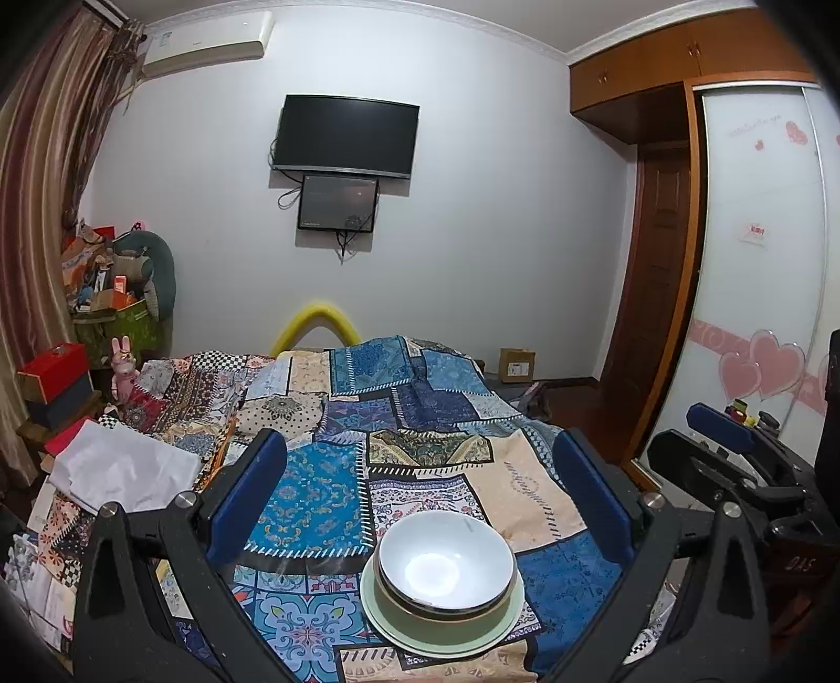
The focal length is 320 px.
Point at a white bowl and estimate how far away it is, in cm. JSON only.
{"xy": [447, 562], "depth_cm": 31.3}
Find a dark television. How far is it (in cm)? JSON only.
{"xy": [346, 134], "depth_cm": 137.6}
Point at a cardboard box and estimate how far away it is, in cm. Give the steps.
Position in the image: (517, 364)
Edges: (515, 384), (518, 348)
Apparent span = √((518 - 515)² + (384 - 348)²) = 36 px
Real span ≈ 20.4 cm
Depth = focal length × real span / apparent span = 320 × 20.4 / 36 = 181.3 cm
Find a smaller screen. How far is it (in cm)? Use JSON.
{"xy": [338, 202], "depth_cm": 148.3}
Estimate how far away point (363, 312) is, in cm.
178.2
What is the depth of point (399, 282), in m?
1.777
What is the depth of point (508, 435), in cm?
69.7
